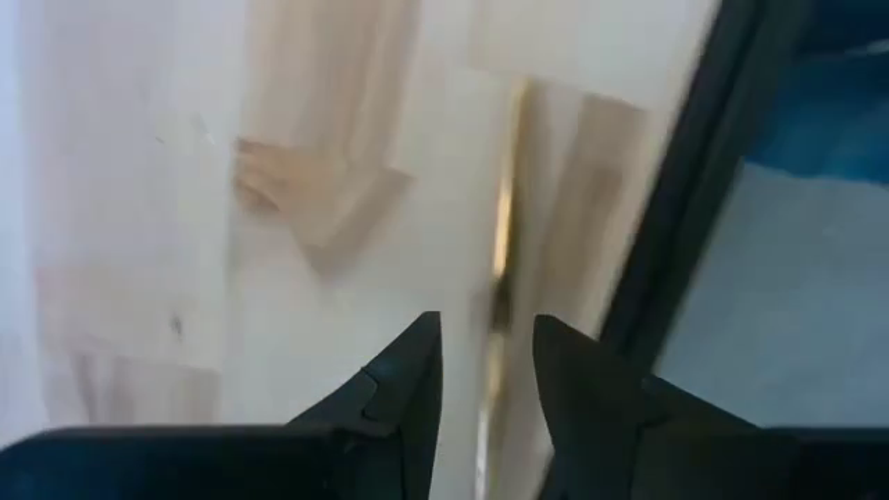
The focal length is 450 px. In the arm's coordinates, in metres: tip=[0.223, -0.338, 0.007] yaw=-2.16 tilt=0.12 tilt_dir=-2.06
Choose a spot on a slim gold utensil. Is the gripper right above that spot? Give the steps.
Slim gold utensil: pixel (503, 236)
Going straight down, the gripper lands at: (481, 311)
Offset right in the image ≈ 0.004 m
Offset up in the image ≈ 0.021 m
Image right, in the arm's axes = (cos(yaw), sin(yaw)) = (cos(-2.16), sin(-2.16)) = (-0.556, -0.831)
Image up, in the arm's axes = (-sin(yaw), cos(yaw)) = (0.831, -0.556)
Move = offset right × image right + offset up × image up = 0.004 × (-0.556, -0.831) + 0.021 × (0.831, -0.556) = (0.015, -0.015) m
Goal = tip + move = (0.223, -0.338) + (0.015, -0.015) = (0.238, -0.353) m
Distance to move = √(0.015² + (-0.015)²) = 0.021 m
Lined up (within 0.02 m)? 0.021 ≥ 0.02, so no
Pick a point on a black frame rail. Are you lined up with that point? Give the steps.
Black frame rail: pixel (695, 209)
Going straight down, the gripper lands at: (481, 311)
Offset right in the image ≈ 0.052 m
Offset up in the image ≈ 0.028 m
Image right, in the arm's axes = (cos(yaw), sin(yaw)) = (cos(-2.16), sin(-2.16)) = (-0.556, -0.831)
Image up, in the arm's axes = (-sin(yaw), cos(yaw)) = (0.831, -0.556)
Move = offset right × image right + offset up × image up = 0.052 × (-0.556, -0.831) + 0.028 × (0.831, -0.556) = (-0.006, -0.059) m
Goal = tip + move = (0.223, -0.338) + (-0.006, -0.059) = (0.217, -0.397) m
Distance to move = √((-0.006)² + (-0.059)²) = 0.059 m
Lined up (within 0.02 m)? 0.059 ≥ 0.02, so no
